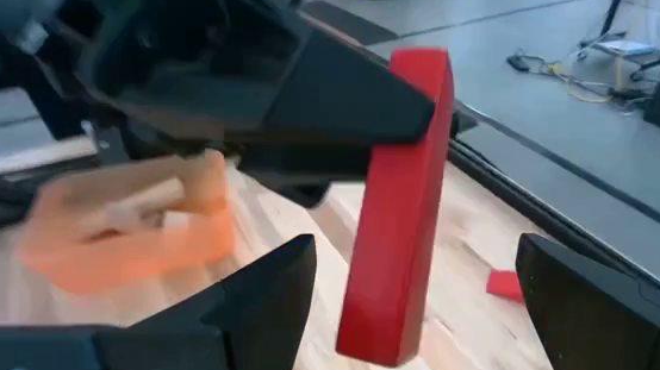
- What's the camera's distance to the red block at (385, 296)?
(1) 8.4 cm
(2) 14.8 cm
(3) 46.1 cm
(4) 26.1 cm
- (1)
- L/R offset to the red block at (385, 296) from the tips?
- Left: 0.9 cm.
